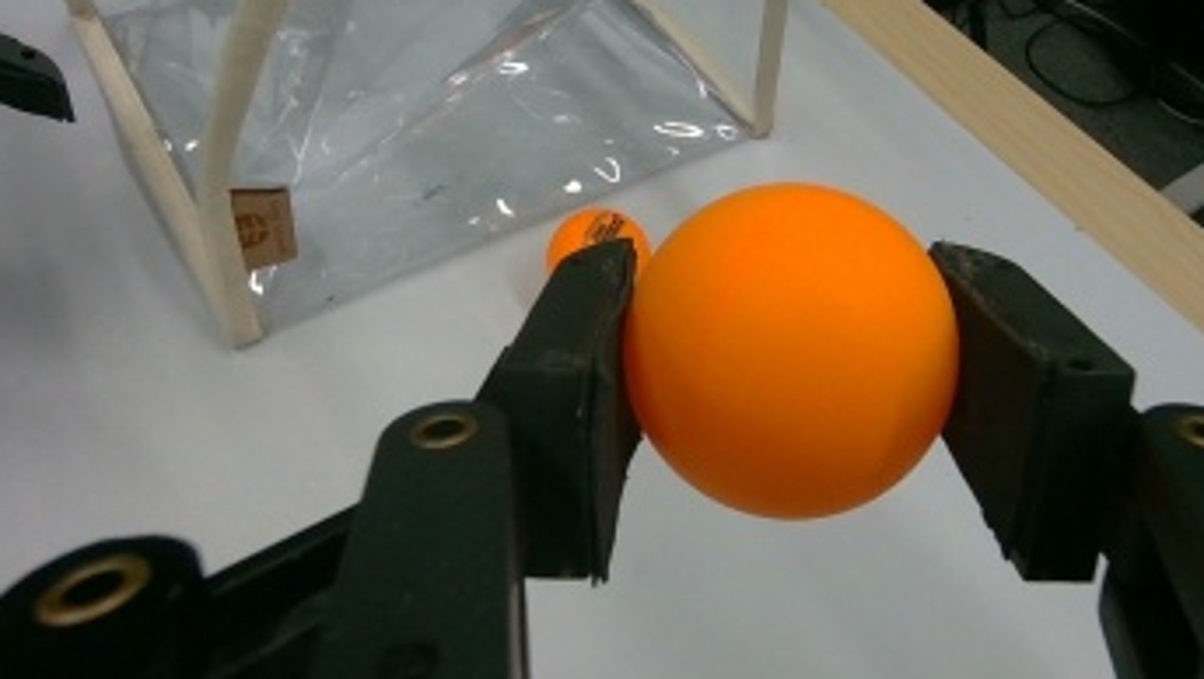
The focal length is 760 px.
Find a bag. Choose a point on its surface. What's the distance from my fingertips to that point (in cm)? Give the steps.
Where the fingertips would meet: pixel (780, 302), depth: about 11.2 cm
Bag: pixel (425, 33), depth: about 38.7 cm
Ahead = object depth - fingertip depth = 38.7 - 11.2 = 27.5 cm
Right of the fingertips: about -15.9 cm
Down from the fingertips: about -12.1 cm
Total distance = sqrt(ahead^2 + right^2 + down^2) = sqrt(27.5^2 + (-15.9)^2 + (-12.1)^2) = 34.0 cm
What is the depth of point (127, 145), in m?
0.31
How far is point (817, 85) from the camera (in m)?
0.42
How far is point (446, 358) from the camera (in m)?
0.28
